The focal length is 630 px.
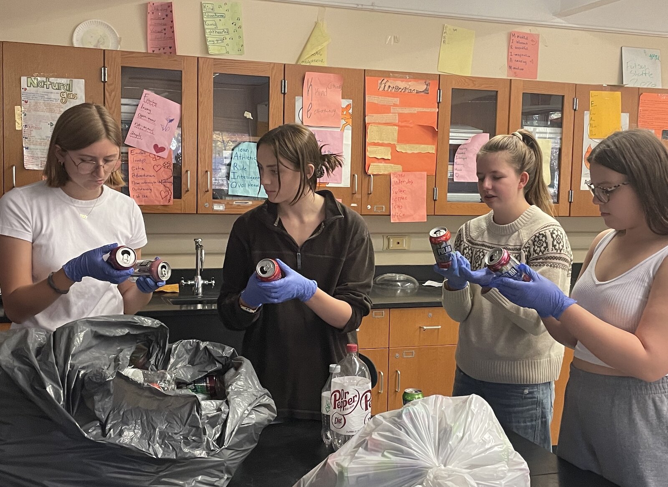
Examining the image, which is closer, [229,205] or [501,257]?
[501,257]

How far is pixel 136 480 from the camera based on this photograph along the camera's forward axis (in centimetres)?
108

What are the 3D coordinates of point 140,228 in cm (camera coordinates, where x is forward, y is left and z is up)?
(191, 58, 5)

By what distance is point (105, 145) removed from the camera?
171 centimetres

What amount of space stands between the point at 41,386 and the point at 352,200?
2.30m

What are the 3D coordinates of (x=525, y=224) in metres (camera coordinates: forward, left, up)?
(1.89, -0.57, 0.06)

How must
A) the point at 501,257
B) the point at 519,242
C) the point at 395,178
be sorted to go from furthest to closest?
the point at 395,178
the point at 519,242
the point at 501,257

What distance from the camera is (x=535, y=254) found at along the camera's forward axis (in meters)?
1.82

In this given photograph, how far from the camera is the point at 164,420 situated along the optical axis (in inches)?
43.3

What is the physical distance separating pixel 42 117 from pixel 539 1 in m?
2.81

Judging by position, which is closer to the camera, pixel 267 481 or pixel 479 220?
pixel 267 481

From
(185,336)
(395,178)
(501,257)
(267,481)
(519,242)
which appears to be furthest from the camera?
(395,178)

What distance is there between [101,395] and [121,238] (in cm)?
82

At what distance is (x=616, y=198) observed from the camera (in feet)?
4.64

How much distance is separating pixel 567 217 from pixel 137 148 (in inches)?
101

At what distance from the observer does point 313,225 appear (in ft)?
5.91

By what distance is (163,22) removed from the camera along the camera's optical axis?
3195 mm

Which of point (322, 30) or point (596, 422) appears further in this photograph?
point (322, 30)

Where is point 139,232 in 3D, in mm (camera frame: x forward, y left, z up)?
(1902, 585, 32)

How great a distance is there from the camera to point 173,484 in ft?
3.57

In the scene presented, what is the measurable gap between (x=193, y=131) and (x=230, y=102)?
0.23 meters

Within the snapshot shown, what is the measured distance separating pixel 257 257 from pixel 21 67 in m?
1.74

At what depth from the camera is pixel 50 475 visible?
1.09 meters
